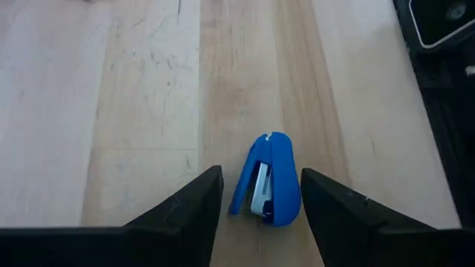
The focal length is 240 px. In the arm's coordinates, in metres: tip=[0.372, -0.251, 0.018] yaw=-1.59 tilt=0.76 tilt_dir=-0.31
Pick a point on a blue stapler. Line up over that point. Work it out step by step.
Blue stapler: pixel (267, 178)
Where the gripper would land: (261, 178)
Error right in the picture: about 0.001 m
Error up in the picture: about -0.001 m
Picture right, in the arm's axes = (cos(yaw), sin(yaw)) = (cos(-1.59), sin(-1.59)) = (-0.019, -1.000)
Picture up, in the arm's axes = (-sin(yaw), cos(yaw)) = (1.000, -0.019)
Move = error right * picture right + error up * picture up = 0.001 * (-0.019, -1.000) + (-0.001) * (1.000, -0.019) = (-0.001, -0.001) m
Target = tip + move = (0.372, -0.251) + (-0.001, -0.001) = (0.371, -0.252) m
Length of the move = sqrt((-0.001)^2 + (-0.001)^2) = 0.001 m
Lined up before the move (within 0.02 m)? 0.001 < 0.02, so yes
